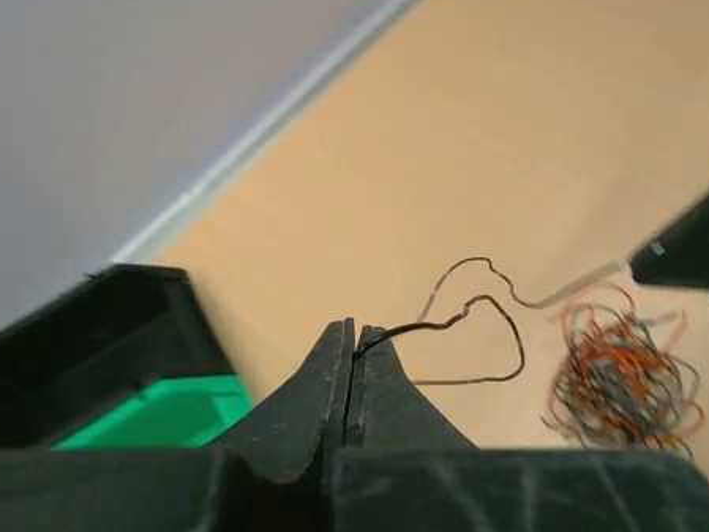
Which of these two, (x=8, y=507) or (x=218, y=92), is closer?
(x=8, y=507)

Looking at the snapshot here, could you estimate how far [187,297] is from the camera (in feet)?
1.699

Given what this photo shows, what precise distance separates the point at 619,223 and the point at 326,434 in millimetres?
486

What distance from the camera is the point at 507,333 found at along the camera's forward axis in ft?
1.580

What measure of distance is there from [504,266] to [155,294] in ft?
0.971

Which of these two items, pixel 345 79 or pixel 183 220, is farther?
pixel 345 79

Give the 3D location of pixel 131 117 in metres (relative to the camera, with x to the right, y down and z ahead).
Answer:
(-0.195, -0.130, 0.550)

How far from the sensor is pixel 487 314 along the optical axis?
0.493 meters

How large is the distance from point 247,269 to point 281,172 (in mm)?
111

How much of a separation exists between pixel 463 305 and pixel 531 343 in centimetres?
6.3

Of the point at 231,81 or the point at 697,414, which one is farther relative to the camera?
the point at 231,81

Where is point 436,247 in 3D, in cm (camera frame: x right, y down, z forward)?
(7.2, -1.6, 53.6)

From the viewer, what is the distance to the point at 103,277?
0.498 metres

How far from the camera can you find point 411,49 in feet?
2.202

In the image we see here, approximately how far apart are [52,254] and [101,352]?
0.099 m

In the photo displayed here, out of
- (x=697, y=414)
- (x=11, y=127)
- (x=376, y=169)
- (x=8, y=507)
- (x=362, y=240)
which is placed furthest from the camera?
(x=376, y=169)

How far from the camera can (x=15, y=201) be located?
509 millimetres

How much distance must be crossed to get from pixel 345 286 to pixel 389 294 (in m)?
0.040

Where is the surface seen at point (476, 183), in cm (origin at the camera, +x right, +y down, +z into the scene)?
(11.1, -7.5, 56.1)

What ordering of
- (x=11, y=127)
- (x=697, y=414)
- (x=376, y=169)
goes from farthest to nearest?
(x=376, y=169), (x=11, y=127), (x=697, y=414)

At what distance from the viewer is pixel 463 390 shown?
1.530 feet

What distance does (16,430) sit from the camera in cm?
48.7

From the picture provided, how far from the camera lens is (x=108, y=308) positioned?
20.49 inches
